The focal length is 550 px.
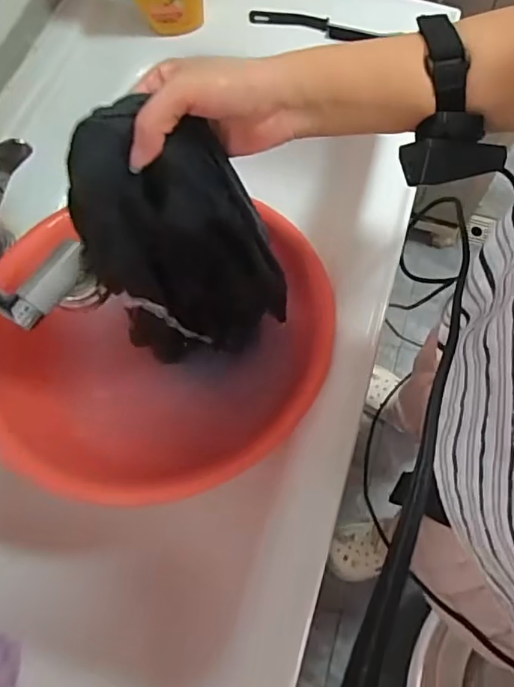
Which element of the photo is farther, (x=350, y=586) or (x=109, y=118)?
(x=350, y=586)

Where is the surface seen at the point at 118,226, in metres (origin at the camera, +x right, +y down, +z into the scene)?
(-0.091, -0.081, 0.376)

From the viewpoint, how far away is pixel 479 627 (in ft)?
1.464

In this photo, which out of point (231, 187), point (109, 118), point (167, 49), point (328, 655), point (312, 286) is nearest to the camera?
point (109, 118)

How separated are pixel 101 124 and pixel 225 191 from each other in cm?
9.5

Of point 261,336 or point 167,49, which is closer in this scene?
point 261,336

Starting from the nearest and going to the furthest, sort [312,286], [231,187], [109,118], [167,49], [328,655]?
[109,118], [231,187], [312,286], [167,49], [328,655]

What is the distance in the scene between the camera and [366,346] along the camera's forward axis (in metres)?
0.606

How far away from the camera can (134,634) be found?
563mm

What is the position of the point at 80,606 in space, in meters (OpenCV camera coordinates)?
(-0.158, 0.234, 0.583)

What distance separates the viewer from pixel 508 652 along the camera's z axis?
1.367 ft

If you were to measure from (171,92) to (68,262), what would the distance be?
0.160 metres

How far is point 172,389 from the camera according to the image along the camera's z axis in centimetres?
64.4

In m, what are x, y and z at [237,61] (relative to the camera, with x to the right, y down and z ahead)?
(-0.012, -0.175, 0.320)

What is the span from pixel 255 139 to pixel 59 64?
0.471 m

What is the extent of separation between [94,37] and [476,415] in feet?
2.219

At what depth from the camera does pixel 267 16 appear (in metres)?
0.689

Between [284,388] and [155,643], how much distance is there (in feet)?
0.835

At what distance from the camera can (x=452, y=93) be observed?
328 mm

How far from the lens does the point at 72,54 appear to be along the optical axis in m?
0.690

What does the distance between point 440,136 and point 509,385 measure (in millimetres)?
164

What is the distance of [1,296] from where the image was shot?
1.353ft

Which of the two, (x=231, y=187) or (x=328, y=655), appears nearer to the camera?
(x=231, y=187)
